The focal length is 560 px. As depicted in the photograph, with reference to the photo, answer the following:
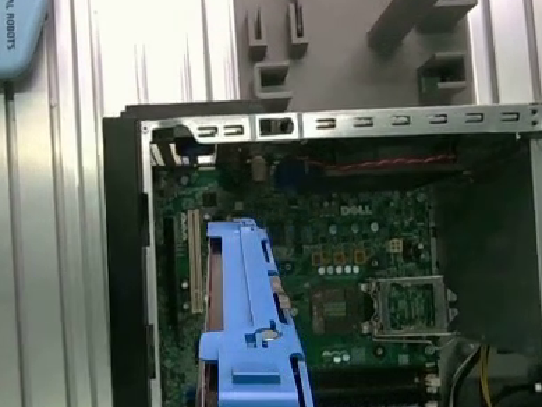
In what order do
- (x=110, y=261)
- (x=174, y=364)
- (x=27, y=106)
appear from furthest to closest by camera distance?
(x=27, y=106) > (x=174, y=364) > (x=110, y=261)

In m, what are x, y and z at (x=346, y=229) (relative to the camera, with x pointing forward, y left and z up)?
(0.481, -0.063, -0.023)

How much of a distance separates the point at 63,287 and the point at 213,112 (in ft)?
0.77

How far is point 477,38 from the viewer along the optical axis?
53.6cm

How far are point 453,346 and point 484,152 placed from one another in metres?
0.19

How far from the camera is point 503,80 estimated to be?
534 mm

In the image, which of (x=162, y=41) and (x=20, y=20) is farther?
(x=162, y=41)

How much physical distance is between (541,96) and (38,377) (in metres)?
0.52

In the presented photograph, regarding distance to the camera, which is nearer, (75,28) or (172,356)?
(172,356)

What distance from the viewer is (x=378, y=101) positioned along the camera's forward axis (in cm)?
51.0

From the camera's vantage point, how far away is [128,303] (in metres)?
0.30

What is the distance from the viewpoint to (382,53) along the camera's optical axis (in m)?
0.52

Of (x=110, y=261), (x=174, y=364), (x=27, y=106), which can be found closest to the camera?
(x=110, y=261)

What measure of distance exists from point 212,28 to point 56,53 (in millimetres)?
143

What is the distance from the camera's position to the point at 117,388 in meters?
0.30

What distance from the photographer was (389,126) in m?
0.33

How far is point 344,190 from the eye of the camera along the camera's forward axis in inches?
17.18

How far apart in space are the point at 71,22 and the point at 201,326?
0.30 metres

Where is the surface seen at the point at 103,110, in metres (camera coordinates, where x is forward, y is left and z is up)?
(0.488, 0.150, 0.083)

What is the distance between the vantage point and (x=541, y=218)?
35.3 centimetres

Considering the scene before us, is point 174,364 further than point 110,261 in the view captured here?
Yes

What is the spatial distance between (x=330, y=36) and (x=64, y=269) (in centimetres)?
31.5

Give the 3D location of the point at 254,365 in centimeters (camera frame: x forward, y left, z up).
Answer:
(12.6, 0.4, -3.7)
